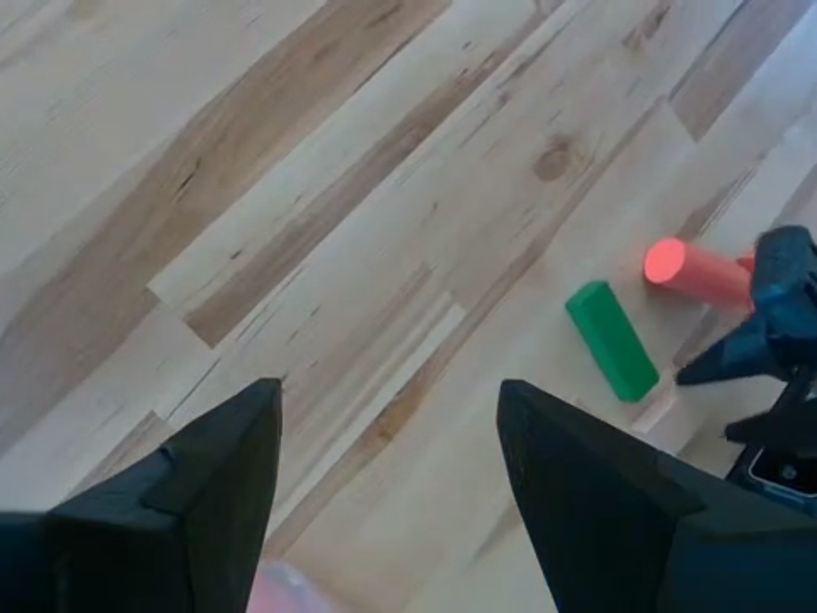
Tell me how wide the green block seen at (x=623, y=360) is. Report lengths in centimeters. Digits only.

2.8

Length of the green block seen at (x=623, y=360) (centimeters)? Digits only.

8.0

